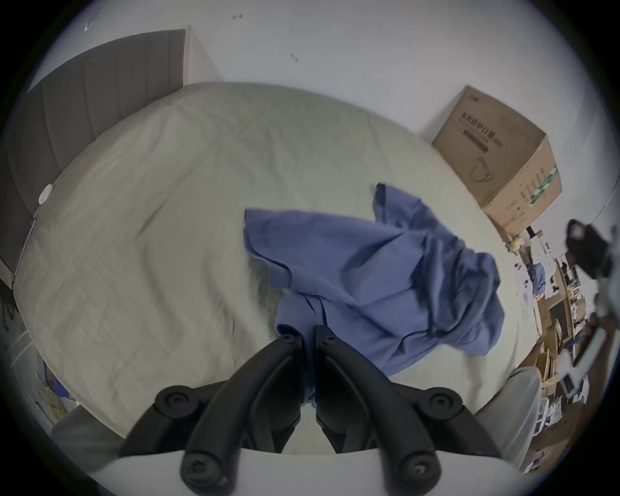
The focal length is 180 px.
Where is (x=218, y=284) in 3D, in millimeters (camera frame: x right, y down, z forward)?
(-88, 34, 160)

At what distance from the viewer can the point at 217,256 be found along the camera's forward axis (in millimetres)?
174

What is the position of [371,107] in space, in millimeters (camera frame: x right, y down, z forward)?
(332, -767, 766)

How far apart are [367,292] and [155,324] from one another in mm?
212

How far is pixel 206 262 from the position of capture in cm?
16.7

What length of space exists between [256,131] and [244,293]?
33.3cm

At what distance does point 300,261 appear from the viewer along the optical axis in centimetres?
18.4

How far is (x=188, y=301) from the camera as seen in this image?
143 mm

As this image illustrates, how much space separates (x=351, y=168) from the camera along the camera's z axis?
0.330 meters

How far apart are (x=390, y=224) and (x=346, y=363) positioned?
24.0cm

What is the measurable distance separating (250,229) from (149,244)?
0.122 meters

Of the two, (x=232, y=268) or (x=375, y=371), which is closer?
(x=375, y=371)

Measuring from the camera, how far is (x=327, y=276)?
0.181 m

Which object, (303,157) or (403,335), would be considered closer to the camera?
(403,335)

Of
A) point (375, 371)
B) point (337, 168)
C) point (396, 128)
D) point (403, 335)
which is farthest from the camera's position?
point (396, 128)

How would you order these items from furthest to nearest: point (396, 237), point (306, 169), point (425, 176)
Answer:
point (425, 176)
point (306, 169)
point (396, 237)

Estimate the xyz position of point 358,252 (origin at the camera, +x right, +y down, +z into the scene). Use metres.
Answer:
(0.055, 0.004, 0.206)

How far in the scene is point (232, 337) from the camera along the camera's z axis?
0.458ft

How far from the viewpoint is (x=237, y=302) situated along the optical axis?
0.515 ft

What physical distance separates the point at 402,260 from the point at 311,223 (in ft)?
0.385

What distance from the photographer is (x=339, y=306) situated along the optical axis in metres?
0.168

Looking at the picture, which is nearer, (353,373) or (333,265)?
(353,373)

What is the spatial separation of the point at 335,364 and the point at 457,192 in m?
0.711
